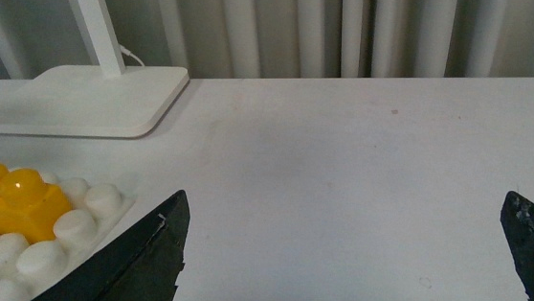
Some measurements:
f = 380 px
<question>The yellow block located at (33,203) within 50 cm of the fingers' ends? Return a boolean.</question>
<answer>True</answer>
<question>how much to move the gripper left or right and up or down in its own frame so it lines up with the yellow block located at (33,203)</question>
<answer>Left by 21.0 cm, down by 12.6 cm</answer>
